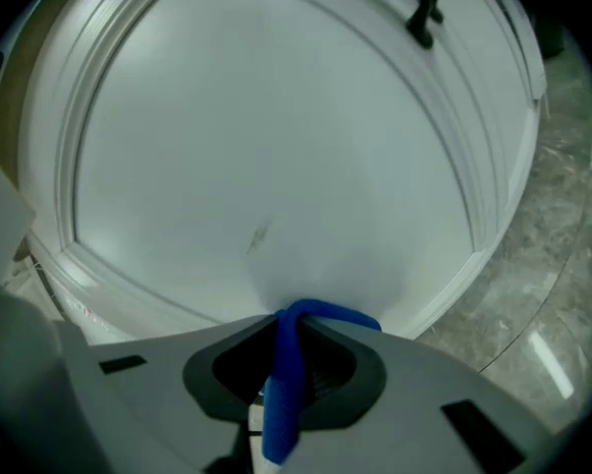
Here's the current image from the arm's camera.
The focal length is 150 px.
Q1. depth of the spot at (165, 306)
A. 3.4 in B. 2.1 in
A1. A.

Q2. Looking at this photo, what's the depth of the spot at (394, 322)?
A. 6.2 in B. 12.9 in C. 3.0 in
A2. A.

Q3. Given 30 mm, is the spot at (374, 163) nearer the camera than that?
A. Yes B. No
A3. B.

